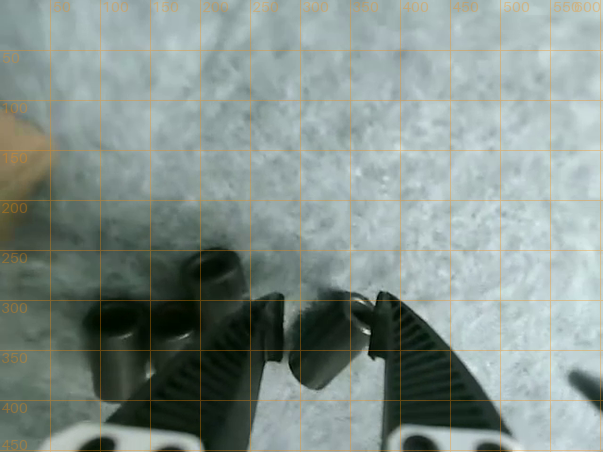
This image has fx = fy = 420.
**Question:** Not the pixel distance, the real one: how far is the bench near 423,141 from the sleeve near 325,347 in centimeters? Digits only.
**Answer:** 8

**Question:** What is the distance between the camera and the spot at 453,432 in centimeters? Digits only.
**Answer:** 8

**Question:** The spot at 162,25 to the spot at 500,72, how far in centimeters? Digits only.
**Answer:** 8

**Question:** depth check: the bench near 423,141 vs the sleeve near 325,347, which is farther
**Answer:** sleeve

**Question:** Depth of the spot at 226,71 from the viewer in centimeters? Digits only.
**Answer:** 11

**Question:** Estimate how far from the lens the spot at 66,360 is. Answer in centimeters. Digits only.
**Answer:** 16

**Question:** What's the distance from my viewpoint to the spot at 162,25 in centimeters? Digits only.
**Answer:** 10

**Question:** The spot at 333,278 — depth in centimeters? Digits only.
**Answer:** 14

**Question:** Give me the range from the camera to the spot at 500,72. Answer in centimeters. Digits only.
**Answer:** 11

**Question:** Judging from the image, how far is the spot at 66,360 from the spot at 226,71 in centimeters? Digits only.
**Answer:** 12

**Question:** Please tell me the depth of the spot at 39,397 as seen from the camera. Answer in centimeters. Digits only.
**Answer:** 17

